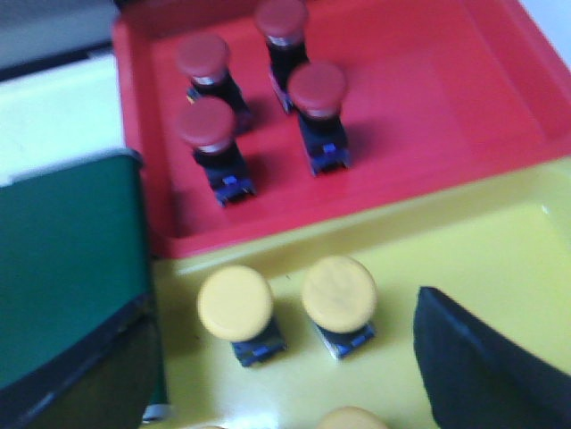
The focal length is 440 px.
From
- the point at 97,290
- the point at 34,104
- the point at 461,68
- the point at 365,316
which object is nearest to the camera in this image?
the point at 365,316

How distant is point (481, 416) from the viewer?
0.271 ft

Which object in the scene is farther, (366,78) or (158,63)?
(158,63)

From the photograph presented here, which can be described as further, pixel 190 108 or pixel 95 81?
pixel 95 81

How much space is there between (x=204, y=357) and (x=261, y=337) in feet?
0.20

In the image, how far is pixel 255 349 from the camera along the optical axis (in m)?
0.25

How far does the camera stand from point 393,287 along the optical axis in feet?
0.97

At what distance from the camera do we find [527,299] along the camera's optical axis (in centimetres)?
28.3

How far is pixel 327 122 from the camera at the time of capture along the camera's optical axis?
0.962 ft

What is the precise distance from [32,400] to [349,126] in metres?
0.32

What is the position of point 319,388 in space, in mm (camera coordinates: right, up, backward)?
(23, -112, -269)

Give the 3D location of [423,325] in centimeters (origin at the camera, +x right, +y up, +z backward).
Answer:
(3.5, -3.0, -10.9)

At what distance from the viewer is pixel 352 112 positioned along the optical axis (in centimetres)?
36.4

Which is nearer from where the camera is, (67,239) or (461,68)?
(67,239)

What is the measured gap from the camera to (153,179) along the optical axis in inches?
12.88

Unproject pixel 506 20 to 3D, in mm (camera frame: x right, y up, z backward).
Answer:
(180, 148, -357)

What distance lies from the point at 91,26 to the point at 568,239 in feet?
1.38

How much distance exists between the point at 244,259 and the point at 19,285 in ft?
0.43

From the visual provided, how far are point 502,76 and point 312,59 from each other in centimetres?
15.9

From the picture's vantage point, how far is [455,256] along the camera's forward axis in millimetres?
301

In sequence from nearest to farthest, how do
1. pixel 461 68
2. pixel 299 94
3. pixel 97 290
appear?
pixel 97 290 → pixel 299 94 → pixel 461 68

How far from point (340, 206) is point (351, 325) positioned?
0.320 feet

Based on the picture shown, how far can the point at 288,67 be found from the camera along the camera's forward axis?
33.2cm
